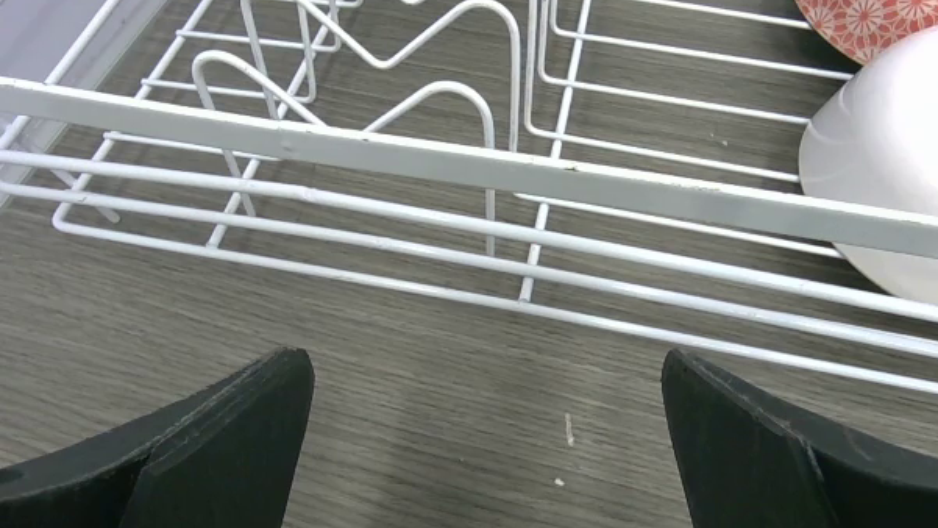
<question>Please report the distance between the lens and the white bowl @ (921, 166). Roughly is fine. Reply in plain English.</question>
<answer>I'd estimate 177 mm.</answer>
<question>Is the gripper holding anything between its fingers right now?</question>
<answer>No, there's nothing between the fingers except the bare surface behind them.</answer>
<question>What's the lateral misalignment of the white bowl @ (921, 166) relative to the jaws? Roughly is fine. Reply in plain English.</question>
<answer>Maybe 127 mm to the right.</answer>
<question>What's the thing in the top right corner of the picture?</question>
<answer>It's a rounded red item with a white flower-like pattern, only partly in view.</answer>
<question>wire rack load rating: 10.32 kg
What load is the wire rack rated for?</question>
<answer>The wire rack is rated for 10.32 kg.</answer>
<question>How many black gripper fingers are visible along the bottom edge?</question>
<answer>Two black gripper fingers are visible.</answer>
